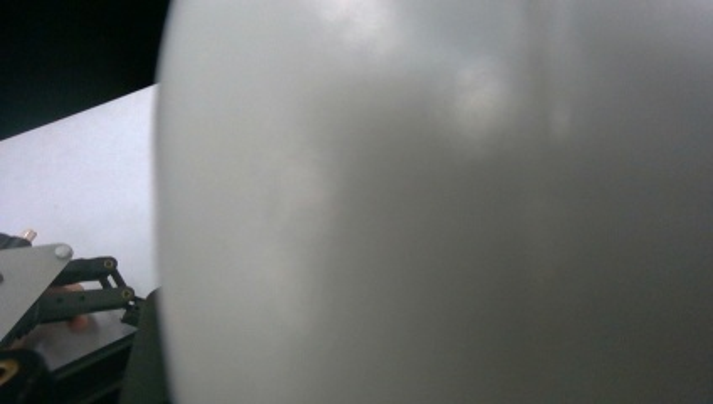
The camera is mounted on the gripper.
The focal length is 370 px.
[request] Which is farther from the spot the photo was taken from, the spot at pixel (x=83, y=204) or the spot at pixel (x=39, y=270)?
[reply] Looks like the spot at pixel (x=83, y=204).
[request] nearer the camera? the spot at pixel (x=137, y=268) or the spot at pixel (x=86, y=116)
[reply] It looks like the spot at pixel (x=137, y=268) is nearer.
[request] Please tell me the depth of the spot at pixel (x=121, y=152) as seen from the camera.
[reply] Roughly 37.5 centimetres.
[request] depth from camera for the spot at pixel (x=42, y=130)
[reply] Somewhere near 39.3 centimetres.
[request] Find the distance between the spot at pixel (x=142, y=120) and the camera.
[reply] It's 40.7 centimetres away.
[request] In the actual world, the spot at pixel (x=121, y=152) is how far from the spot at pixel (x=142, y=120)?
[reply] I get 5.2 centimetres.
